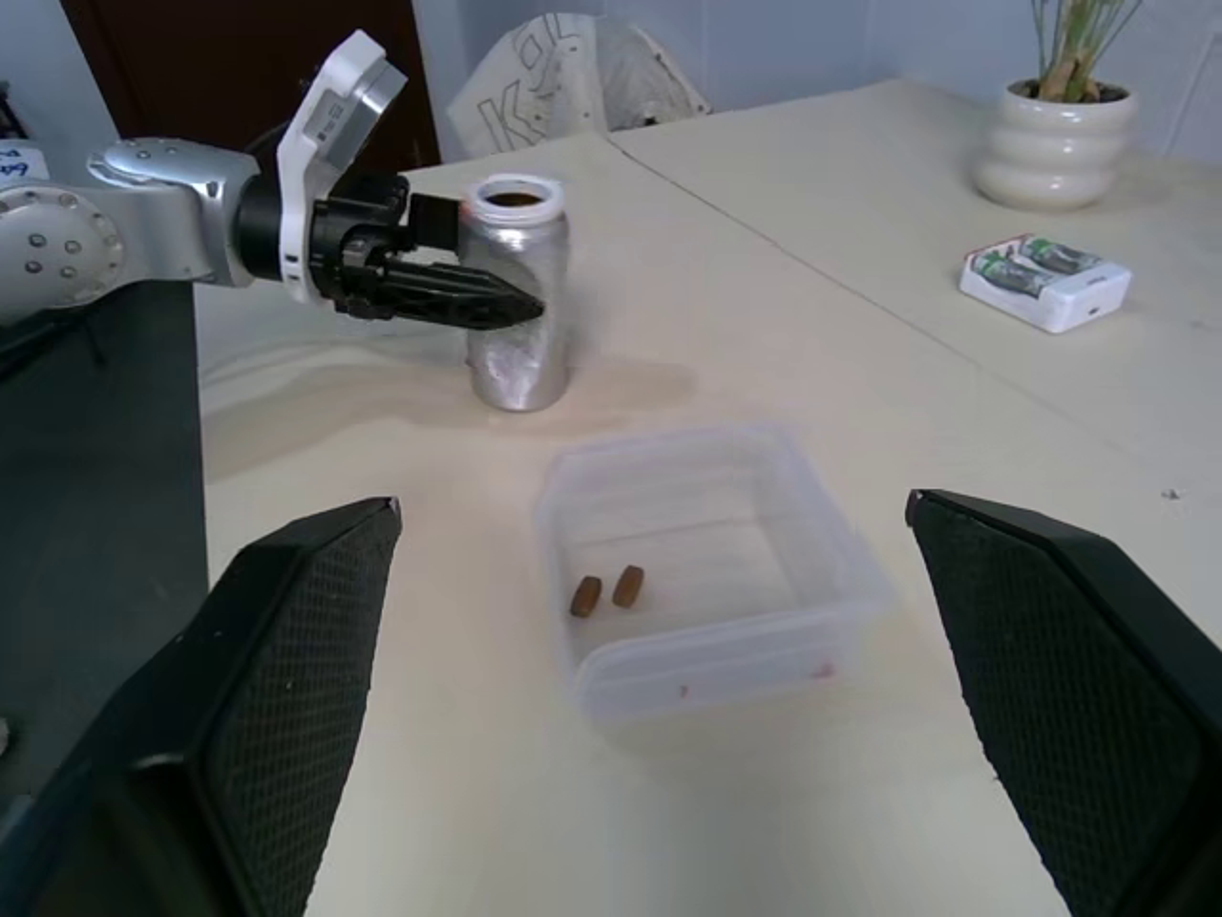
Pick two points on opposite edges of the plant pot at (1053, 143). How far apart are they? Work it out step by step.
Real span ≈ 9.5 cm
Opposite edges: (996, 126), (1116, 163)
Apparent span = √((1116 − 996)² + (163 − 126)²) = 126 px
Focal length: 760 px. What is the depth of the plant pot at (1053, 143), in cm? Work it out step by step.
Depth = focal length × real span / apparent span = 760 × 9.5 / 126 = 57.3 cm
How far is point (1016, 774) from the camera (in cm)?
7.8
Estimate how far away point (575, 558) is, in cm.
32.7
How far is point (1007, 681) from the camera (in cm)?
8.0
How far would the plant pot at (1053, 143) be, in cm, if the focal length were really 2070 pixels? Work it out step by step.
Depth = focal length × real span / apparent span = 2070 × 9.5 / 126 = 156.1 cm
